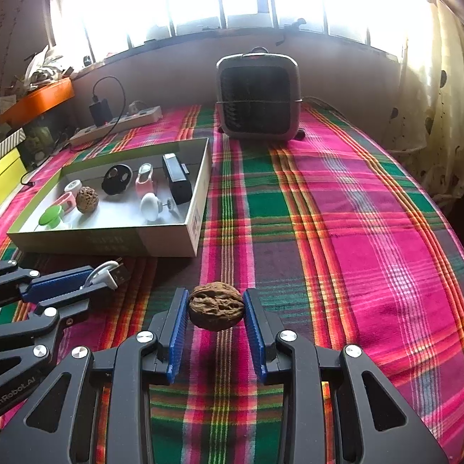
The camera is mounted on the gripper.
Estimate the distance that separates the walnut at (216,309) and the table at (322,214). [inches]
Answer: ~5.5in.
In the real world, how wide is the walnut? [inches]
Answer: ~1.1in.
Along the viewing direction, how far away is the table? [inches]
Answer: ~7.3in.
